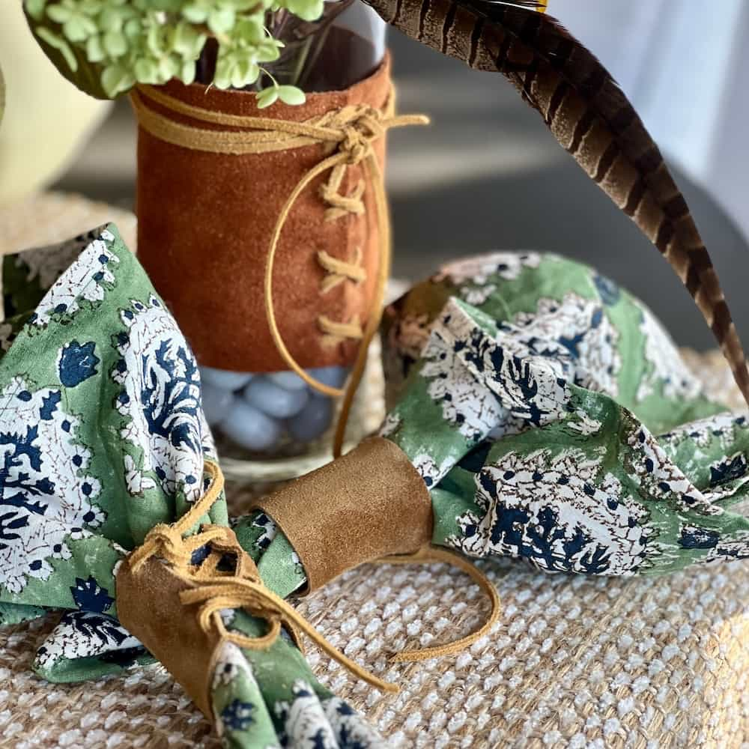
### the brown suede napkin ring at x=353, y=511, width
40 mm

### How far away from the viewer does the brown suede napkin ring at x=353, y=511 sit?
420 mm

